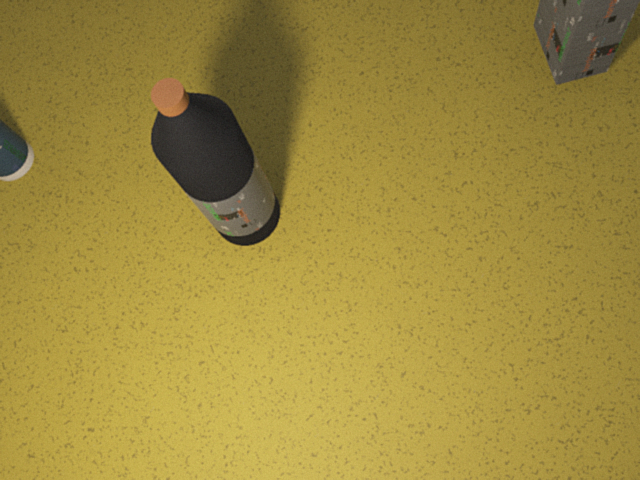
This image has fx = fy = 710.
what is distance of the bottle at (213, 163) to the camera roughly 690 mm
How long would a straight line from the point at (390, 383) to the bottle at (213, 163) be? roughly 337 mm
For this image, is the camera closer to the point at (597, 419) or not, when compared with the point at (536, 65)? yes
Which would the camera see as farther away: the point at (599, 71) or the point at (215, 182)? the point at (599, 71)
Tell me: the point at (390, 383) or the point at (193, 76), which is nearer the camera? the point at (390, 383)
